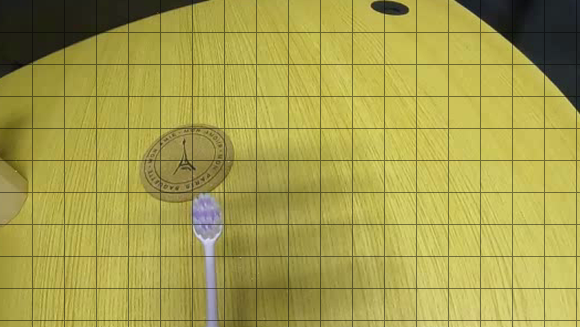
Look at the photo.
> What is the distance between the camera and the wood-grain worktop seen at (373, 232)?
It's roughly 25.6 cm from the lens.
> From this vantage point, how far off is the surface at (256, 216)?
It's 27.3 cm away.
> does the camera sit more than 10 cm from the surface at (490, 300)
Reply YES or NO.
YES
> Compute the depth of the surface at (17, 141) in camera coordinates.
I'd estimate 37.8 cm.
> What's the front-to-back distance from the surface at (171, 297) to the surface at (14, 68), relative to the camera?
About 26.7 cm further away.
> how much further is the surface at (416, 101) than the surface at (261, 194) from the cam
Something like 5.8 cm.
